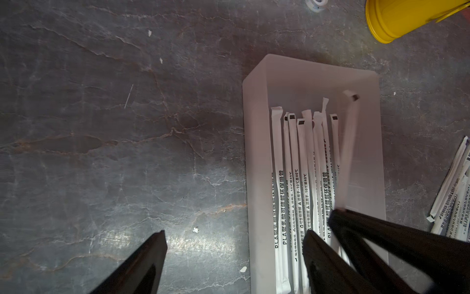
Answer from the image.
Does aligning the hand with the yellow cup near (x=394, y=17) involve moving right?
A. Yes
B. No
A
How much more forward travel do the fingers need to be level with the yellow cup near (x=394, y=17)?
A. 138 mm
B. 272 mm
B
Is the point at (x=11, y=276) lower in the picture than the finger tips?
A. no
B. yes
B
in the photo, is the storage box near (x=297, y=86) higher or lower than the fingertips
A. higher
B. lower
A
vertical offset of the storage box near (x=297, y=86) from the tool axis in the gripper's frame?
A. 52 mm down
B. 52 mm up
B
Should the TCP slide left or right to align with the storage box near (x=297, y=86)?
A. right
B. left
A
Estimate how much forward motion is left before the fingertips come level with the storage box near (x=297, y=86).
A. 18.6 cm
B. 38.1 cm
A
